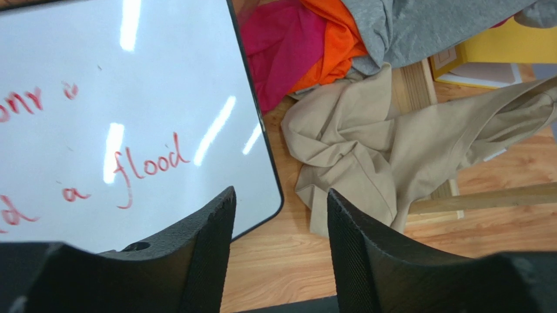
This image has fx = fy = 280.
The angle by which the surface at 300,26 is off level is 46°.
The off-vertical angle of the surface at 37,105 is 54°.
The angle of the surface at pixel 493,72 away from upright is 88°.
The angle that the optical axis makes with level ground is 69°.
